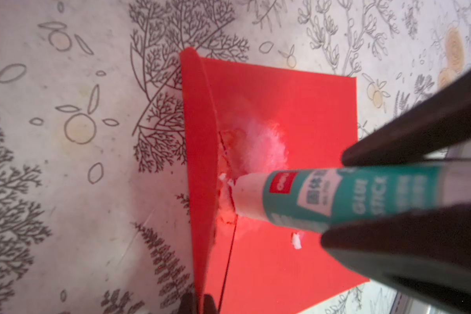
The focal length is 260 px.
Distance from the fingertips to the glue stick seen at (306, 200): 5.4 centimeters.
From the hand camera's perspective, the small white cap seen at (249, 185) is offset from the gripper centerline by 3.6 centimeters up.
Relative to the jaws, the side-to-side position of the small white cap seen at (249, 185) is 1.6 centimeters to the right.
Moving straight along its axis, the tool tip reaches the level of the square red paper envelope seen at (265, 279) after 1.5 centimeters.
Depth-wise, along the approach, the small white cap seen at (249, 185) lies in front of the fingers by 1.7 centimeters.
